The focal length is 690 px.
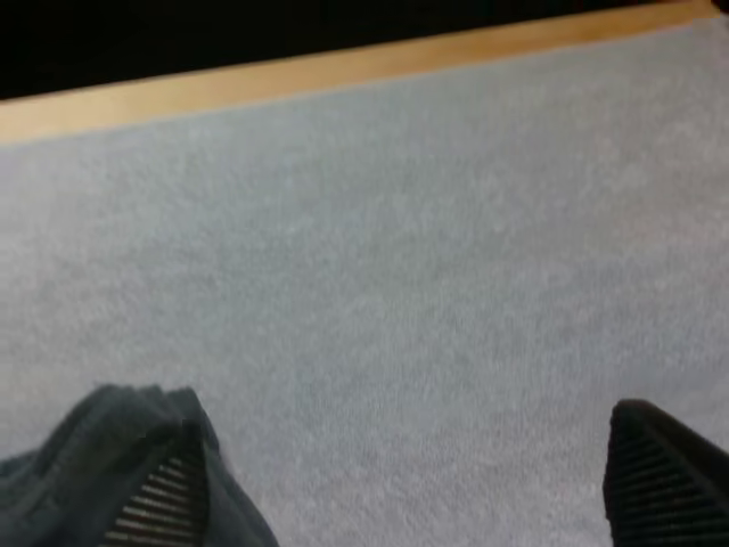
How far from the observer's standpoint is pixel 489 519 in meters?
0.440

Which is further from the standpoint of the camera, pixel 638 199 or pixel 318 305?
pixel 638 199

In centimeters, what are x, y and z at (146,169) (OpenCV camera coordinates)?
(-19.9, -9.9, 59.3)

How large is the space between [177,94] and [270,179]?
0.470 feet

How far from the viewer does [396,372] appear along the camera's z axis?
49.9cm

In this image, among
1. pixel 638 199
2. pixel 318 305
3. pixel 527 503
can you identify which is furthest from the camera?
pixel 638 199

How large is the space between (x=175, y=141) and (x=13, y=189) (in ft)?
0.446

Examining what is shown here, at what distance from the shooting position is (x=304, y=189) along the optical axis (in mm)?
597

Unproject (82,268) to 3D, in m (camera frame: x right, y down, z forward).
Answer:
(-0.225, -0.013, 0.528)

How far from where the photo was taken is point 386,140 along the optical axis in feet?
2.105

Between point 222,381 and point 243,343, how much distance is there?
33 millimetres

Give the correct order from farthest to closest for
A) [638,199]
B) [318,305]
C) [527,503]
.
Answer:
1. [638,199]
2. [318,305]
3. [527,503]

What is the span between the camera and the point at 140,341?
496mm

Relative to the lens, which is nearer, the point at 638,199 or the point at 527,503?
the point at 527,503

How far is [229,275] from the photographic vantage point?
537 millimetres

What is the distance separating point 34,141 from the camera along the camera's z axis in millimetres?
599

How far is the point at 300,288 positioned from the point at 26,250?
0.688ft

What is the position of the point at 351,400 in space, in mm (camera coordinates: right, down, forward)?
(-20, 80, 483)

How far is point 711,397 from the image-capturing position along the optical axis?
1.657ft

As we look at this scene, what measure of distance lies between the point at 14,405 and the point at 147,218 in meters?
0.176

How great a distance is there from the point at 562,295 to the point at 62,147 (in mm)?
437

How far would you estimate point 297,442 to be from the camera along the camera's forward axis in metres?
0.461
